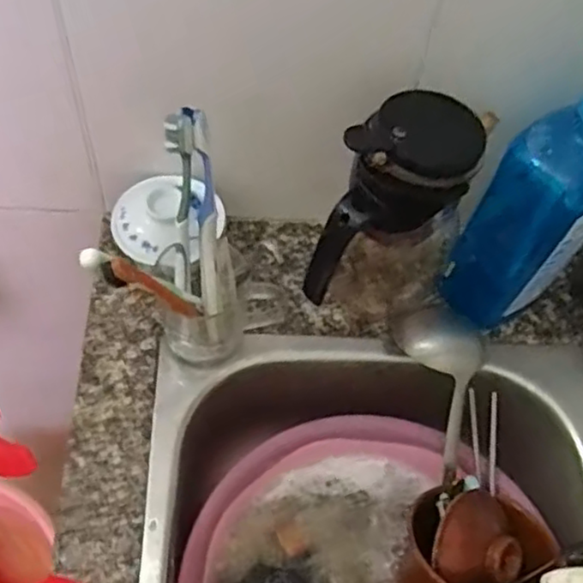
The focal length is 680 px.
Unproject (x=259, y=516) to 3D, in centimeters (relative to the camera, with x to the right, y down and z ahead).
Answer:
(-2.8, 19.2, 56.5)

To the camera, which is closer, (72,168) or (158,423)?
(158,423)

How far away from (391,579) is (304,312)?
0.232 meters

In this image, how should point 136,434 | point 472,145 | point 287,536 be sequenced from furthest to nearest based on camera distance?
1. point 287,536
2. point 136,434
3. point 472,145

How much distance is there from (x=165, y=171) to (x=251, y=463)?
26.3 centimetres

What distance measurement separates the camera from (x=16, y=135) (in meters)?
0.569

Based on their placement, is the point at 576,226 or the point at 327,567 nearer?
the point at 576,226

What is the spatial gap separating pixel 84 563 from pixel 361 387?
1.073 ft

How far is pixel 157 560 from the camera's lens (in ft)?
1.553

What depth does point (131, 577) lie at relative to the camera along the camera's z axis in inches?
18.02

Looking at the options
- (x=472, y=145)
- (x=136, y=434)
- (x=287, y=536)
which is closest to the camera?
(x=472, y=145)

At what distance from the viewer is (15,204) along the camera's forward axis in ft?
2.022

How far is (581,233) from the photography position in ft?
1.613

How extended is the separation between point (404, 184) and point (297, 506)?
0.297 m

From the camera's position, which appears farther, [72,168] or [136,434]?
[72,168]

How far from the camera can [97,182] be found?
60.0 cm

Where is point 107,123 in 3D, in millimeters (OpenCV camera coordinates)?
(-151, -136, 553)

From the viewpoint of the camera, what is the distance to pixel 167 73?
1.696ft

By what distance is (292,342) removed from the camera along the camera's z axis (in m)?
0.575

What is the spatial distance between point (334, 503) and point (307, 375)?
0.132 meters

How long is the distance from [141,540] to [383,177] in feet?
0.998

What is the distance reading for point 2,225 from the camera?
628 millimetres

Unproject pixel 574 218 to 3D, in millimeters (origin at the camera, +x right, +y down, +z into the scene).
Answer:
(188, -48, 476)
